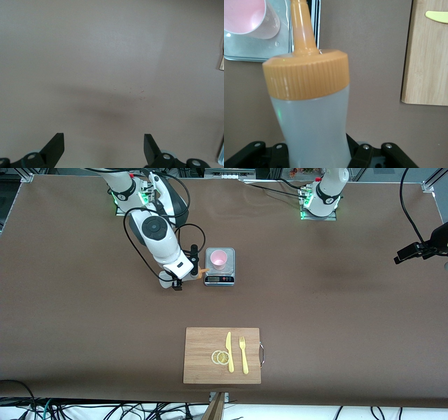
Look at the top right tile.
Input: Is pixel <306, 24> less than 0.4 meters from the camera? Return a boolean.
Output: true
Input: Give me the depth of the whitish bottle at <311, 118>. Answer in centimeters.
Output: Roughly 8.2 centimeters.
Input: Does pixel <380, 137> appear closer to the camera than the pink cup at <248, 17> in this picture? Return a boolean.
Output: false
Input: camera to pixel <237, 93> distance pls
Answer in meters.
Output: Roughly 0.312 meters from the viewpoint.
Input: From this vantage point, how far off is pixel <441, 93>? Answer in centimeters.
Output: Around 30.9 centimeters.
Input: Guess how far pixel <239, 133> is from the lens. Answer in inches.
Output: 12.8 inches or so.
